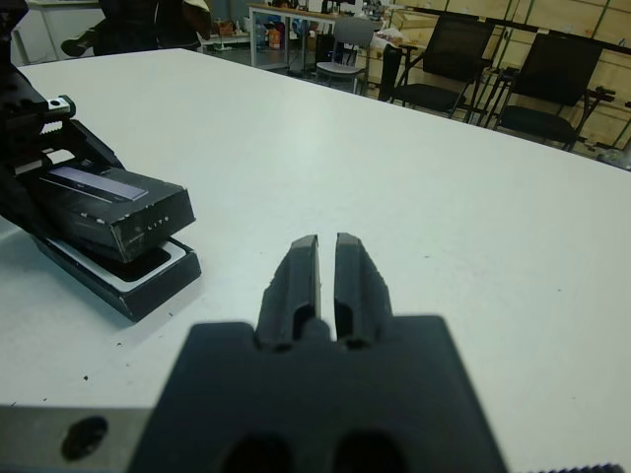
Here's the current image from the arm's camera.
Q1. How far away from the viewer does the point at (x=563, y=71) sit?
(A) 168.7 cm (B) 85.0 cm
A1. A

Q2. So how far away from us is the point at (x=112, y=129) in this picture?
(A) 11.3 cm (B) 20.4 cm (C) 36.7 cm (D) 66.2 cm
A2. C

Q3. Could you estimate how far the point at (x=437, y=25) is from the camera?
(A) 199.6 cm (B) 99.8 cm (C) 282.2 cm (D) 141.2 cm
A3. A

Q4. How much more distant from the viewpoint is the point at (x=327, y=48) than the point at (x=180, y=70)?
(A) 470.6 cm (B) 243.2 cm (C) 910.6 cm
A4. B

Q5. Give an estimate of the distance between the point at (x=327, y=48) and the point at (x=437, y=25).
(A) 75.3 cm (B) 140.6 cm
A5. B

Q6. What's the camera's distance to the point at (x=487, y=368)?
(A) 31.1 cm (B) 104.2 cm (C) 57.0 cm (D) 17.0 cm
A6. D

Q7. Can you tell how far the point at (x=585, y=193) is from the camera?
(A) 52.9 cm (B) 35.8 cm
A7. B

